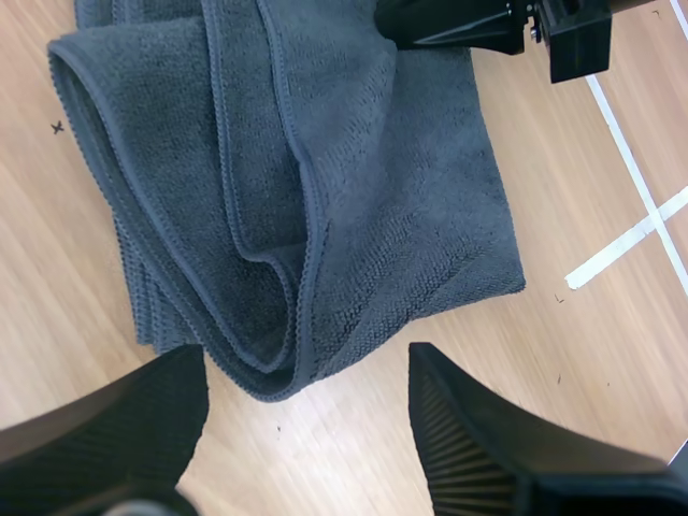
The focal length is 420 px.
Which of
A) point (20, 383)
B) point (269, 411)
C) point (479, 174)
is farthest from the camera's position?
point (479, 174)

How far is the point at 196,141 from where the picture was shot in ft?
0.55

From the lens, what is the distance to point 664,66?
36.3 cm

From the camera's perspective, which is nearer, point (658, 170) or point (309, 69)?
point (309, 69)

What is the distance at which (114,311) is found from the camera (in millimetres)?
165

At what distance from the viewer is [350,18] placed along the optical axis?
0.21 meters

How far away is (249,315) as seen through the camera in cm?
16.7

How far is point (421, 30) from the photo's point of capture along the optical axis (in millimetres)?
219

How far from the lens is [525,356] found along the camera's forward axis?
24.9cm

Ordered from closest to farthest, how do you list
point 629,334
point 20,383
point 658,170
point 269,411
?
point 20,383
point 269,411
point 629,334
point 658,170

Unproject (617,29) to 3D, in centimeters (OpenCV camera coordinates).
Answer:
(21.9, -18.8, 34.1)

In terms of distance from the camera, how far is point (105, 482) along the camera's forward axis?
0.264 feet

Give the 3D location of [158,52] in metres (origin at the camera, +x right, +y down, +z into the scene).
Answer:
(-0.072, -0.077, 0.155)

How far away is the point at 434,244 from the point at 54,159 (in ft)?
0.54

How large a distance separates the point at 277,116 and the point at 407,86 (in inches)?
3.20

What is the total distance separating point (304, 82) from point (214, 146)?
5.0cm

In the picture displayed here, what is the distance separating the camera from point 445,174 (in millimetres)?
223

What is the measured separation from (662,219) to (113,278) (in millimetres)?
380

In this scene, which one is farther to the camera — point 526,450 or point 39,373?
point 39,373

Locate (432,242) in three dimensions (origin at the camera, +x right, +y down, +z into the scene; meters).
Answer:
(0.038, -0.007, 0.197)

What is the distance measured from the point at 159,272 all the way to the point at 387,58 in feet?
0.50

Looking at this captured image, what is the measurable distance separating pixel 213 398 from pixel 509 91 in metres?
0.26

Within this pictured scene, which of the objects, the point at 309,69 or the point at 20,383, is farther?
the point at 309,69
